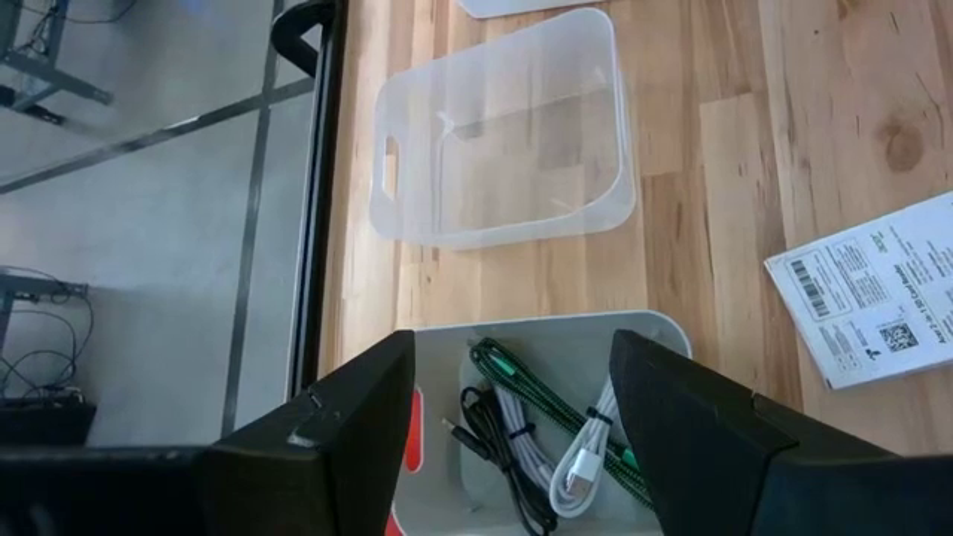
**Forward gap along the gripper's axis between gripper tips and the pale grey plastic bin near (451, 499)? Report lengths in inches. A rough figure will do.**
7 inches.

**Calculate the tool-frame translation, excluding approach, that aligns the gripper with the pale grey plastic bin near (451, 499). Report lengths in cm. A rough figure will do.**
Left 3 centimetres, down 23 centimetres.

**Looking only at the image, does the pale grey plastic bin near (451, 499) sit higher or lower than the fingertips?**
Lower.

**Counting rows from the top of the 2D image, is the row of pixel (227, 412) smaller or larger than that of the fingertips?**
Larger.

